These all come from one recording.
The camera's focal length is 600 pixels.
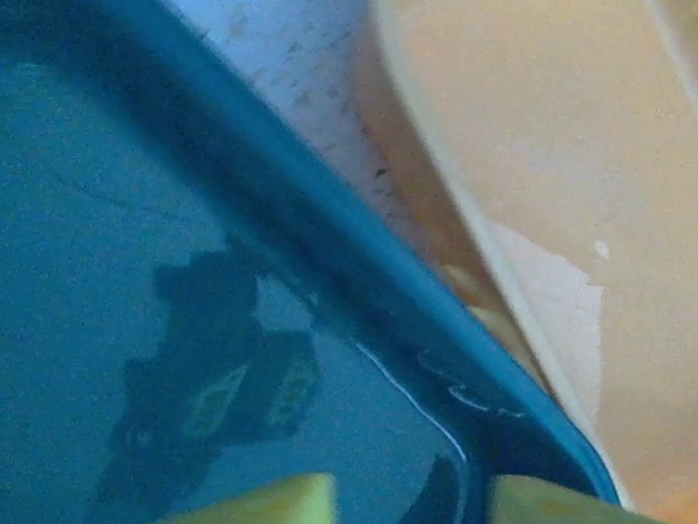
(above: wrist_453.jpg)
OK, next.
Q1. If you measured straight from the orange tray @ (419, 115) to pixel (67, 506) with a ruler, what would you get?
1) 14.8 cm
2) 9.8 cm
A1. 1) 14.8 cm

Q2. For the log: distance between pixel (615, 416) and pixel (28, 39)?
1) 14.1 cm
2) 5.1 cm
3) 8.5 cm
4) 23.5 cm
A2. 4) 23.5 cm

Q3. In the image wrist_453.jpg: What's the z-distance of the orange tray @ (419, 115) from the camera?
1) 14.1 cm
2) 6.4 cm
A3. 1) 14.1 cm

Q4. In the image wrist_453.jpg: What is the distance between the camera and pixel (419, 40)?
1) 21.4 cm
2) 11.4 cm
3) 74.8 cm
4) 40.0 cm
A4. 1) 21.4 cm

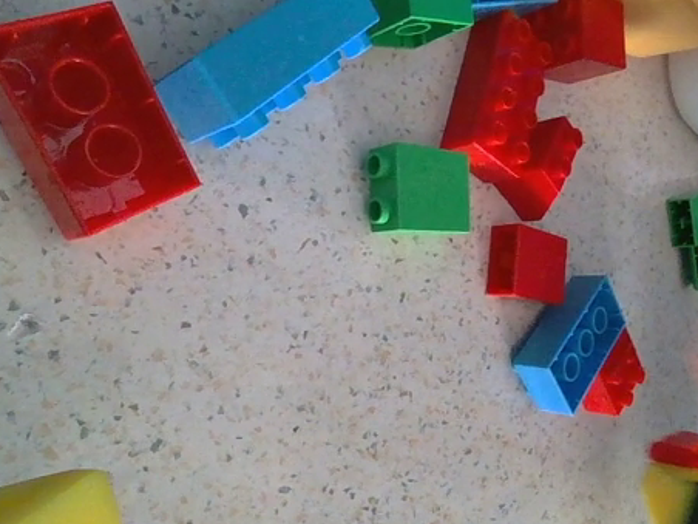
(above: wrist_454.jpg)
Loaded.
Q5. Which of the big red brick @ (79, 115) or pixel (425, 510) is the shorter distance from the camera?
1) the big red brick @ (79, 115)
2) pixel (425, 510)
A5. 1) the big red brick @ (79, 115)

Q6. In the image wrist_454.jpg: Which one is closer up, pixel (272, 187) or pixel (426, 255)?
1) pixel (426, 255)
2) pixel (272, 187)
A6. 2) pixel (272, 187)

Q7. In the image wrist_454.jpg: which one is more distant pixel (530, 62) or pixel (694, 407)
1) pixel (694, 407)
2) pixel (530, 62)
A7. 1) pixel (694, 407)

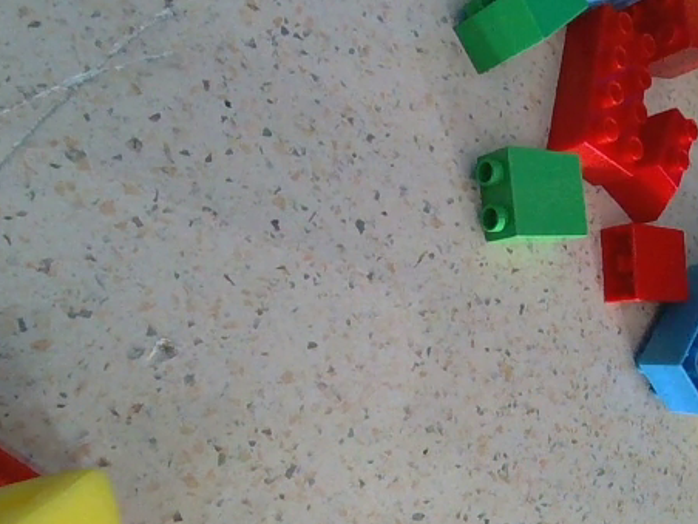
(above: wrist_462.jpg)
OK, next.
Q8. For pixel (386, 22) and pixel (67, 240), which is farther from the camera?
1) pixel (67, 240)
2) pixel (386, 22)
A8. 2) pixel (386, 22)

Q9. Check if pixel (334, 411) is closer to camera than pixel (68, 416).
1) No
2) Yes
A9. 1) No

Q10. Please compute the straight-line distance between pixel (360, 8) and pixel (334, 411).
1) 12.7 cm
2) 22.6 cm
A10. 1) 12.7 cm

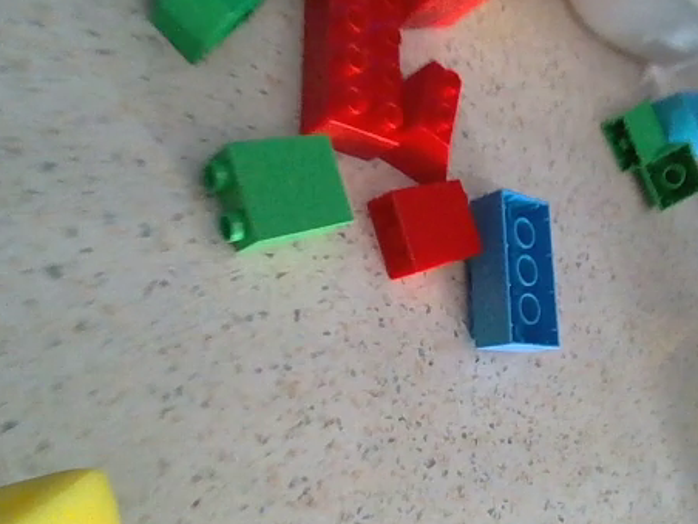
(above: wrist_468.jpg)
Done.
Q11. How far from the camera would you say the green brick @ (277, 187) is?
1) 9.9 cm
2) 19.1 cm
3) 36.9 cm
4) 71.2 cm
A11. 2) 19.1 cm

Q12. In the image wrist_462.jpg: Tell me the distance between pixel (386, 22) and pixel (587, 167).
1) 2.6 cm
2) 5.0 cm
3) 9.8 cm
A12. 3) 9.8 cm

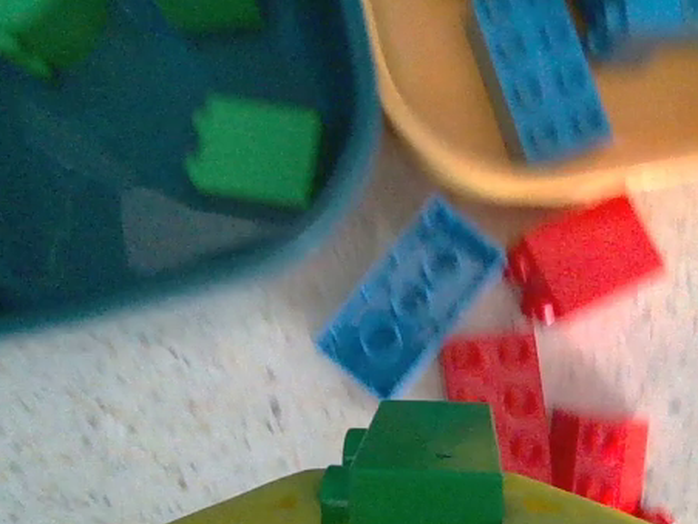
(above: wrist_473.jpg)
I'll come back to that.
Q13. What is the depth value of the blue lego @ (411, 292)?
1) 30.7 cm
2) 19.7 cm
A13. 2) 19.7 cm

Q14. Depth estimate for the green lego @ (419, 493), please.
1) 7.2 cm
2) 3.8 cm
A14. 1) 7.2 cm

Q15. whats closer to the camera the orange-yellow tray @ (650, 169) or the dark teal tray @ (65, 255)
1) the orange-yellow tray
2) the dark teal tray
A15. 1) the orange-yellow tray

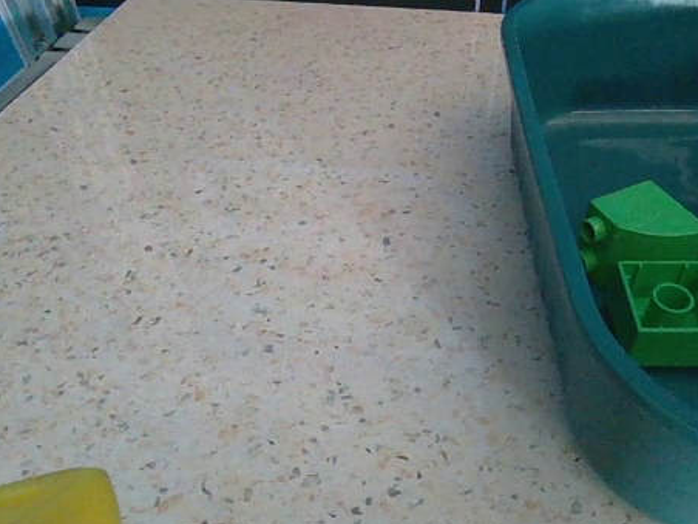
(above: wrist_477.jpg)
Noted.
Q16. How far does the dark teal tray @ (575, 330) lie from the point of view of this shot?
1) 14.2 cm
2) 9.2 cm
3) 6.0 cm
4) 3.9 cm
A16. 1) 14.2 cm

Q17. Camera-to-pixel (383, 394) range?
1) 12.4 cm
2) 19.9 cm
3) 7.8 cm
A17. 2) 19.9 cm

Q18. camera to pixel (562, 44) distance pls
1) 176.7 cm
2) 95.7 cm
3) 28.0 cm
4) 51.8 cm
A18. 3) 28.0 cm

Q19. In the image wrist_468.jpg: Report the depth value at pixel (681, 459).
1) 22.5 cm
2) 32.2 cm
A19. 2) 32.2 cm

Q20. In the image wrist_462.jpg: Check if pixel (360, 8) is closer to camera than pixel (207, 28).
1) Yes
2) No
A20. 2) No

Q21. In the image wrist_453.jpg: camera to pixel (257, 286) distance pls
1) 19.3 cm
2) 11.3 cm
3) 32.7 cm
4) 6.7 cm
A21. 1) 19.3 cm

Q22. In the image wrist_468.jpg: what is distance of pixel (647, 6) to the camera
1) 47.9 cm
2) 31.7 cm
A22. 2) 31.7 cm

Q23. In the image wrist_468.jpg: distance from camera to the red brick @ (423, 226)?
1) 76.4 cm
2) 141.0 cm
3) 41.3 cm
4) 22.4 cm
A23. 4) 22.4 cm

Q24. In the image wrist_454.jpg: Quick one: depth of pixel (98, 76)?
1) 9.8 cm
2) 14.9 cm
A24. 2) 14.9 cm

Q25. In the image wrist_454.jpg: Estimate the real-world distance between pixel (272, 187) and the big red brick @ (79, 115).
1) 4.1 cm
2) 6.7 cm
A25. 2) 6.7 cm

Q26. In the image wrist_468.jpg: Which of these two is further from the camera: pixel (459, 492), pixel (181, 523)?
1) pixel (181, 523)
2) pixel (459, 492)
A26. 2) pixel (459, 492)

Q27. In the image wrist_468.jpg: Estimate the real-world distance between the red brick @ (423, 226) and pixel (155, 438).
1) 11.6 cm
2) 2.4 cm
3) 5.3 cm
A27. 1) 11.6 cm

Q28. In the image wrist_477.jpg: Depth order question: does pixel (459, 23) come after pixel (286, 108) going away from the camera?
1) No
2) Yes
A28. 2) Yes

